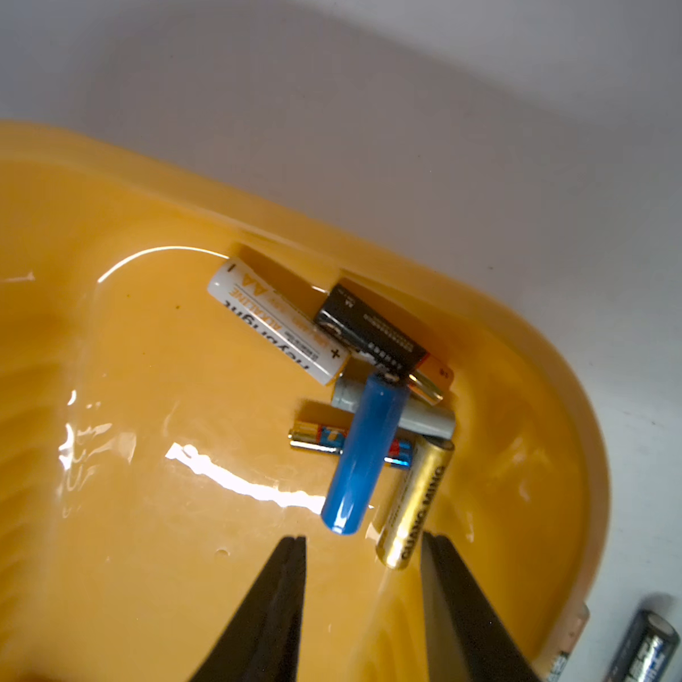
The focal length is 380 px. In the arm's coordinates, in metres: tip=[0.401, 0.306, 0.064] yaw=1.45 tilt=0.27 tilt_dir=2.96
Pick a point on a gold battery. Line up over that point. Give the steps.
Gold battery: at (433, 453)
Spot straight below the gripper: (358, 491)
Gap right in the picture ~ 0.025 m
Gap up in the picture ~ 0.007 m
Picture right, in the arm's axes = (cos(yaw), sin(yaw)) = (cos(1.45), sin(1.45)) = (0.121, 0.993)
Picture up, in the arm's axes = (-sin(yaw), cos(yaw)) = (-0.993, 0.121)
Move = gap right * picture right + gap up * picture up = 0.025 * (0.121, 0.993) + 0.007 * (-0.993, 0.121) = (-0.004, 0.026) m
Target = tip + move = (0.401, 0.306) + (-0.004, 0.026) = (0.397, 0.332) m
Length of the move = sqrt((-0.004)**2 + 0.026**2) = 0.026 m
Lined up before the move (within 0.02 m)? 0.026 >= 0.02, so no
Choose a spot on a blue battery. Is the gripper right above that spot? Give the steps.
Blue battery: at (383, 399)
Spot straight below the gripper: (358, 491)
Gap right in the picture ~ 0.008 m
Gap up in the picture ~ 0.027 m
Picture right, in the arm's axes = (cos(yaw), sin(yaw)) = (cos(1.45), sin(1.45)) = (0.121, 0.993)
Picture up, in the arm's axes = (-sin(yaw), cos(yaw)) = (-0.993, 0.121)
Move = gap right * picture right + gap up * picture up = 0.008 * (0.121, 0.993) + 0.027 * (-0.993, 0.121) = (-0.026, 0.011) m
Target = tip + move = (0.401, 0.306) + (-0.026, 0.011) = (0.375, 0.317) m
Length of the move = sqrt((-0.026)**2 + 0.011**2) = 0.028 m
Lined up (within 0.02 m)? 0.028 >= 0.02, so no
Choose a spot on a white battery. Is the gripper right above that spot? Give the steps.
White battery: at (240, 290)
Spot straight below the gripper: (358, 491)
Gap right in the picture ~ -0.037 m
Gap up in the picture ~ 0.058 m
Picture right, in the arm's axes = (cos(yaw), sin(yaw)) = (cos(1.45), sin(1.45)) = (0.121, 0.993)
Picture up, in the arm's axes = (-sin(yaw), cos(yaw)) = (-0.993, 0.121)
Move = gap right * picture right + gap up * picture up = -0.037 * (0.121, 0.993) + 0.058 * (-0.993, 0.121) = (-0.062, -0.030) m
Target = tip + move = (0.401, 0.306) + (-0.062, -0.030) = (0.339, 0.276) m
Length of the move = sqrt((-0.062)**2 + (-0.030)**2) = 0.069 m
Lined up (within 0.02 m)? 0.069 >= 0.02, so no
